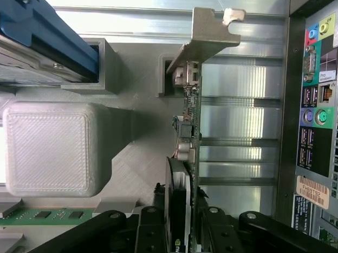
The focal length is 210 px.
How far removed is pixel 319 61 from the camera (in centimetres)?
16.9

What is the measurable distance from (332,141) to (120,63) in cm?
18.3

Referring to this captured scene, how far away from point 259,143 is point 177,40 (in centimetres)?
12.8

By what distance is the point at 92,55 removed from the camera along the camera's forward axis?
14.9 centimetres

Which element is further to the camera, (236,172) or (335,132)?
(236,172)

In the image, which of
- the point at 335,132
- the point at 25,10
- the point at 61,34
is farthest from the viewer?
the point at 335,132

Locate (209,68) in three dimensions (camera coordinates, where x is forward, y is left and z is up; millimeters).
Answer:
(205, -39, 56)

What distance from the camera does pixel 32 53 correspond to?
0.089 m

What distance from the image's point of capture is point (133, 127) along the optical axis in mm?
201

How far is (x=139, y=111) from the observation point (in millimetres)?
200

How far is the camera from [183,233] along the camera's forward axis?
0.405 feet

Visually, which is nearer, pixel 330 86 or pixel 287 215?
pixel 330 86

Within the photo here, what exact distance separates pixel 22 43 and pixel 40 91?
13.2 centimetres

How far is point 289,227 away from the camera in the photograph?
91 mm

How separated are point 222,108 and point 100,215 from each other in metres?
0.150

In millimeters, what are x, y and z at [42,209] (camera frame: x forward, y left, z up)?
(198, 119, -79)

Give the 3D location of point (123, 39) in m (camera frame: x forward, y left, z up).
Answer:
(0.202, 0.043, 0.083)

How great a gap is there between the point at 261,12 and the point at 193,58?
13.6 cm

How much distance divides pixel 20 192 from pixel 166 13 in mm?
193

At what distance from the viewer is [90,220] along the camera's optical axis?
0.094 meters

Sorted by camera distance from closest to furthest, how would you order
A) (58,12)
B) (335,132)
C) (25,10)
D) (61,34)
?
1. (25,10)
2. (61,34)
3. (335,132)
4. (58,12)

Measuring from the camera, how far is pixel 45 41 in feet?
0.298
